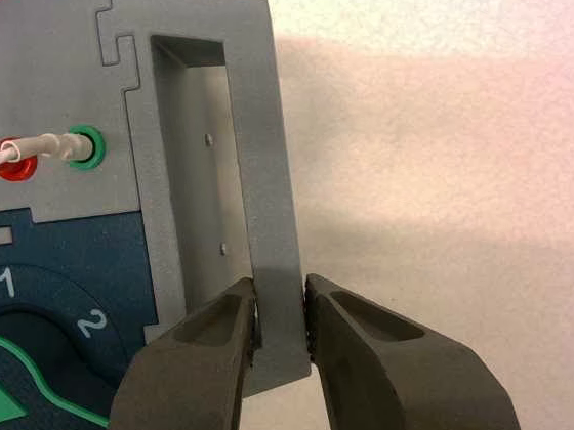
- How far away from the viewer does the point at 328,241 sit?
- ~22.0cm
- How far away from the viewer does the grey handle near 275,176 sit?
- ~13.2cm
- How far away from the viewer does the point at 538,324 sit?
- ~21.8cm
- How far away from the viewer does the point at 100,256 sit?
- ~13.5cm
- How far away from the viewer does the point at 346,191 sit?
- ~21.7cm
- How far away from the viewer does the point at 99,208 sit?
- ~13.3cm
